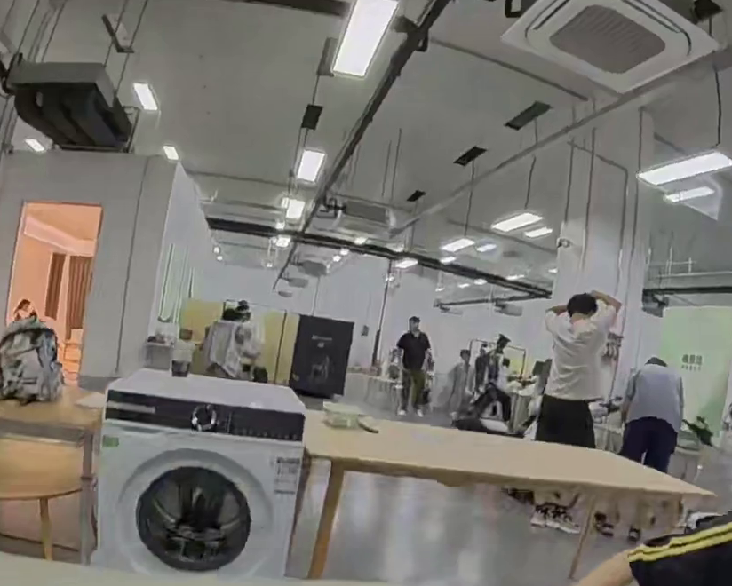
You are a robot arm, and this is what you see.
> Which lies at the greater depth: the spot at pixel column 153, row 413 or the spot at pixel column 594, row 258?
The spot at pixel column 594, row 258
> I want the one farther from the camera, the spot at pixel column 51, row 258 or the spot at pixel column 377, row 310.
The spot at pixel column 377, row 310
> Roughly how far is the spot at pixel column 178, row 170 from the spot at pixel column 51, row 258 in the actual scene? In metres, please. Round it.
2.1 metres
